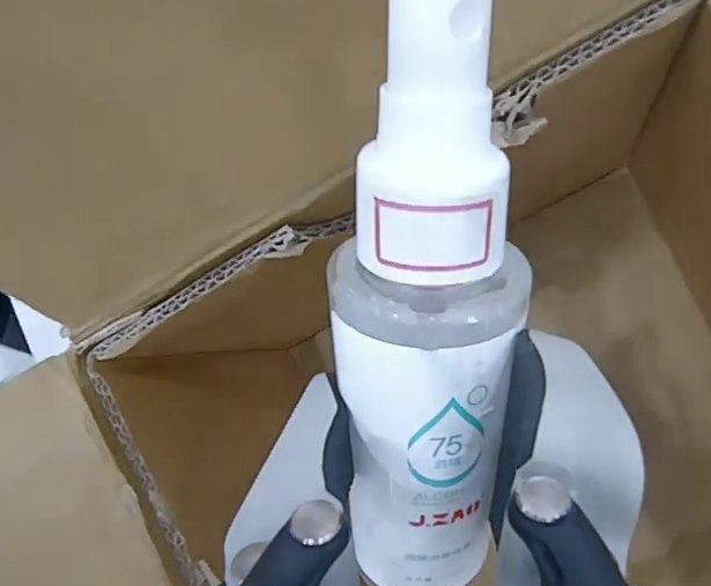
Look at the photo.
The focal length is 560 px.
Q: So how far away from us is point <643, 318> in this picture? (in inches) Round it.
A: About 11 in
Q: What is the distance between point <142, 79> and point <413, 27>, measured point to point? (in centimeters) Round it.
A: About 9 cm
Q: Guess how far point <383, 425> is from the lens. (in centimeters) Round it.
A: About 11 cm
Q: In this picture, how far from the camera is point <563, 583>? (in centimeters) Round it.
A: About 7 cm
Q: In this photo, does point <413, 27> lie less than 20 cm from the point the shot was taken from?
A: Yes
